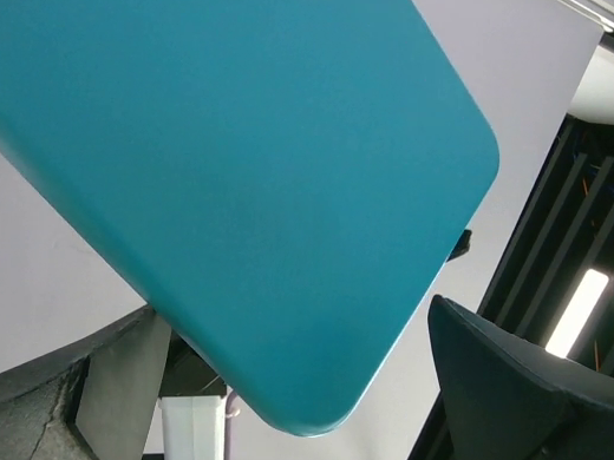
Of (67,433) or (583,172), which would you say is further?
(583,172)

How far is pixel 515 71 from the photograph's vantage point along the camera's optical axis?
2.538ft

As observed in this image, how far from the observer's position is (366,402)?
947 millimetres

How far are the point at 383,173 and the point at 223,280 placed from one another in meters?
0.068

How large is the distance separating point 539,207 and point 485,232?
6.376 feet

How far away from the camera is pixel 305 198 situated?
0.140 metres

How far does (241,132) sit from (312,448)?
0.976 meters

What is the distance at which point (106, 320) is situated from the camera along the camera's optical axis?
0.740 m

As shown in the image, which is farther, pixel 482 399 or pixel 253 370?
pixel 253 370

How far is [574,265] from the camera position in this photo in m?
2.297

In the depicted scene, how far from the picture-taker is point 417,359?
93.4 centimetres

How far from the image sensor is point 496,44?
0.750 meters

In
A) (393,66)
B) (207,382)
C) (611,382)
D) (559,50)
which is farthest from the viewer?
(559,50)

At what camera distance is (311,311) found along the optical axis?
135 millimetres

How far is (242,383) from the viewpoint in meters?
0.123

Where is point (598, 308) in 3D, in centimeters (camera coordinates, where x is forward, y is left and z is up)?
(205.1, -129.8, -35.1)

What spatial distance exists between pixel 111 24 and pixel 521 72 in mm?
803

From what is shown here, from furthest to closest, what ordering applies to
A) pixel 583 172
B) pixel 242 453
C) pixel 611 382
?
pixel 583 172
pixel 242 453
pixel 611 382

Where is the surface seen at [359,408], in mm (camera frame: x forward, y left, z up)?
(950, -109, -374)

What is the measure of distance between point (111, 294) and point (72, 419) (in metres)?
0.701

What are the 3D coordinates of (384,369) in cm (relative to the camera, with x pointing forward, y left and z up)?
(92.2, -15.5, -28.2)

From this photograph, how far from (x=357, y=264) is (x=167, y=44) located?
83mm
